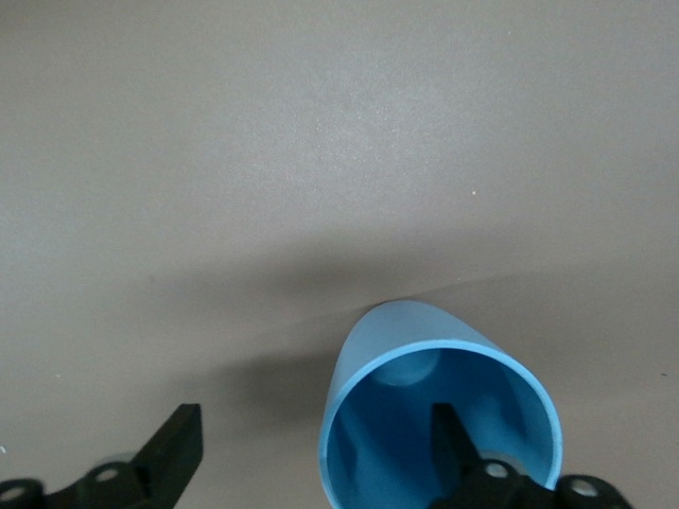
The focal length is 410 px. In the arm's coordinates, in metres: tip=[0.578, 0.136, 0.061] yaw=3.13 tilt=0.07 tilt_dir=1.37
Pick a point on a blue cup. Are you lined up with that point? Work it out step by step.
Blue cup: pixel (398, 435)
Spot straight below the gripper: (317, 414)
Offset right in the image ≈ 0.037 m
Offset up in the image ≈ -0.032 m
Image right, in the arm's axes = (cos(yaw), sin(yaw)) = (cos(3.13), sin(3.13)) = (-1.000, 0.012)
Image up, in the arm's axes = (-sin(yaw), cos(yaw)) = (-0.012, -1.000)
Move = offset right * image right + offset up * image up = 0.037 * (-1.000, 0.012) + (-0.032) * (-0.012, -1.000) = (-0.037, 0.032) m
Target = tip + move = (0.578, 0.136) + (-0.037, 0.032) = (0.541, 0.168) m
Distance to move = sqrt((-0.037)^2 + 0.032^2) = 0.049 m
Lined up (within 0.02 m)? 0.049 >= 0.02, so no
